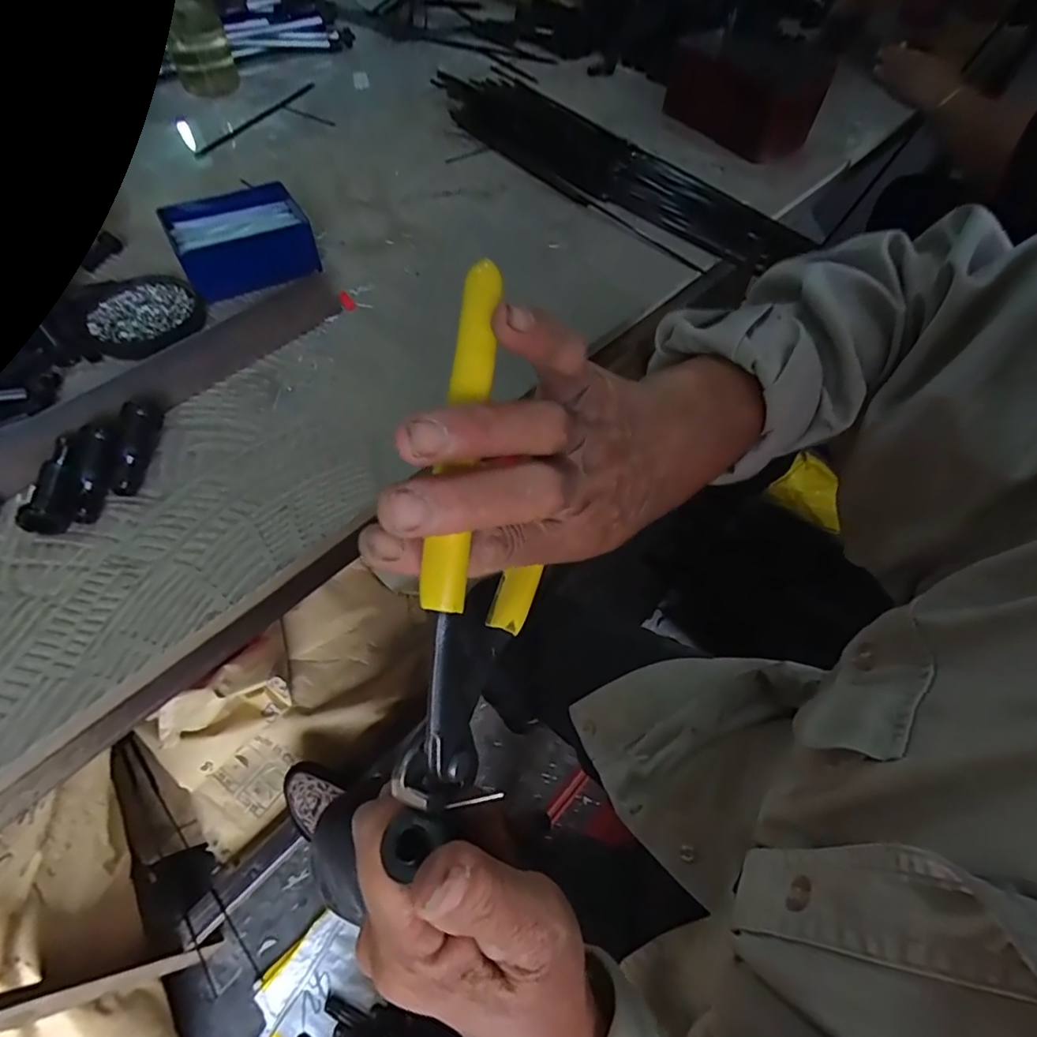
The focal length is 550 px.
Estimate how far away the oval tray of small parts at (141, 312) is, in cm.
45.1
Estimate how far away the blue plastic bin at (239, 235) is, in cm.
48.2
